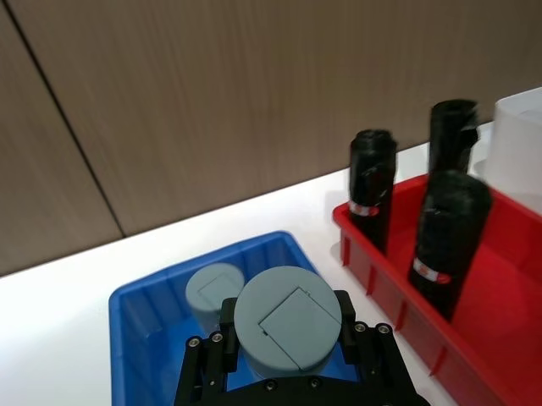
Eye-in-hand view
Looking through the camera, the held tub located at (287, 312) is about 156mm away.
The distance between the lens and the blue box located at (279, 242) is 328mm.
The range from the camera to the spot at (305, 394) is 123mm.
